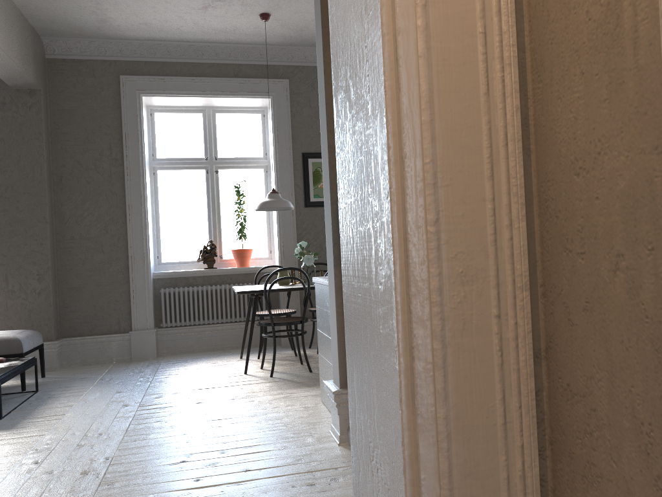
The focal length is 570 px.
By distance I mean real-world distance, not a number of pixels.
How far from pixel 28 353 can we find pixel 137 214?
1.75 metres

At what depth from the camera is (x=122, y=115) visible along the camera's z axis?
19.6ft

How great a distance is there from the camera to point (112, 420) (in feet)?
12.2

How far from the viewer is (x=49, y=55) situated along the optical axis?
5.83 m

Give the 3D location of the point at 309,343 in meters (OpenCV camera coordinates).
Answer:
(-0.52, 1.07, 6.40)

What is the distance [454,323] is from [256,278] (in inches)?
228

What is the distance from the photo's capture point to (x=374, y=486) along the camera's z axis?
1.05m

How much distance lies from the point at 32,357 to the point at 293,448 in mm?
2826

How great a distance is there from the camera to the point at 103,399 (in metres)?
4.32

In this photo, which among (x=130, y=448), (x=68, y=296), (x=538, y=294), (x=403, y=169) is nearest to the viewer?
(x=403, y=169)

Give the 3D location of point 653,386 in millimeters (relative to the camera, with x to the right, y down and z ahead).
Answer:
(368, 170, 707)

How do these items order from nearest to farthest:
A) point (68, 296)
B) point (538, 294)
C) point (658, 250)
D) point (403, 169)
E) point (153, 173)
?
point (658, 250)
point (403, 169)
point (538, 294)
point (68, 296)
point (153, 173)

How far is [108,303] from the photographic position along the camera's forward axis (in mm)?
5929

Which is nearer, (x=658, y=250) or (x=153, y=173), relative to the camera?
(x=658, y=250)

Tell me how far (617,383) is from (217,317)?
235 inches

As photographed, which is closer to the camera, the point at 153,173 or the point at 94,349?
the point at 94,349

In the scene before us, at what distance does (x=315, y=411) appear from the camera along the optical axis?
12.1 ft

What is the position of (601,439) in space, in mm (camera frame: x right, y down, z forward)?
(347, 270, 808)

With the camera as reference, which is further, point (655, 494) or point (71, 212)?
point (71, 212)

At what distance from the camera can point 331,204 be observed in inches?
121

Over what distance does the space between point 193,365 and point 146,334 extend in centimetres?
81

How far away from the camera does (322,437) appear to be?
125 inches

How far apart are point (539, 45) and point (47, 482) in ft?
9.48
